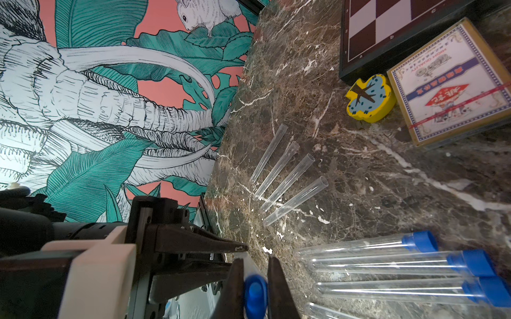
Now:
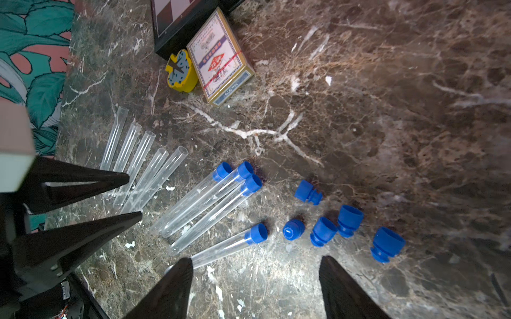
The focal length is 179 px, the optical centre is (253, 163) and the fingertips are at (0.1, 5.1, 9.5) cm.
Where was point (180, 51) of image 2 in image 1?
[374, 76]
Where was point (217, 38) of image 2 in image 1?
[454, 62]
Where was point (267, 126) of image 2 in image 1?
out of view
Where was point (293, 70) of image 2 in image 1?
out of view
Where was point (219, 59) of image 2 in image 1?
[455, 91]
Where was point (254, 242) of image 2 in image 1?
out of view
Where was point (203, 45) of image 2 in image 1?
[421, 70]
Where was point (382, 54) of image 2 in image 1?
out of view
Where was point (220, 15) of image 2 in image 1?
[469, 29]
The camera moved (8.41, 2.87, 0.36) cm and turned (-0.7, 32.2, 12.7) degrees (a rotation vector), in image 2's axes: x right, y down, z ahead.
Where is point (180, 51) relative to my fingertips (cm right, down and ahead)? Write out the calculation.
Match in image 1: (374, 76)
Lens distortion: small
Without the rotation = (374, 76) rotated by (0.7, -32.2, -12.7) degrees = (242, 76)
Shift in x = 242 - 180 = 62 px
Pixels from centre = 242 - 253 = -11 px
Depth = (focal length × move right - pixels from centre × move ahead) / shift = (179 × 8.41 - (-11) × 0.36) / 62 = (1505.39 - (-3.96)) / 62 = 1509.35 / 62 = 24.3 cm
Right of the camera ≈ -9.9 cm
Down from the camera ≈ -14.2 cm
Offset = (right, down, depth) - fingertips = (-9.9, -14.2, 24.3) - (0.1, 5.1, 9.5) = (-10.0, -19.3, 14.8) cm
If I closed now, would that point be between the fingertips? no
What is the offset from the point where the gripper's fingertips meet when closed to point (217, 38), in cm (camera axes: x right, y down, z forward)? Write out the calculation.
Match in image 1: (454, 62)
Lens distortion: small
Without the rotation = (454, 62) rotated by (0.7, -32.2, -12.7) degrees = (289, 68)
Shift in x = 289 - 217 = 72 px
Pixels from centre = 289 - 253 = 36 px
Depth = (focal length × move right - pixels from centre × move ahead) / shift = (179 × 8.41 - 36 × 0.36) / 72 = (1505.39 - 12.96) / 72 = 1492.43 / 72 = 20.7 cm
Right of the camera ≈ -4.2 cm
Down from the camera ≈ -13.6 cm
Offset = (right, down, depth) - fingertips = (-4.2, -13.6, 20.7) - (0.1, 5.1, 9.5) = (-4.3, -18.7, 11.2) cm
If I closed now, would that point be between the fingertips? no
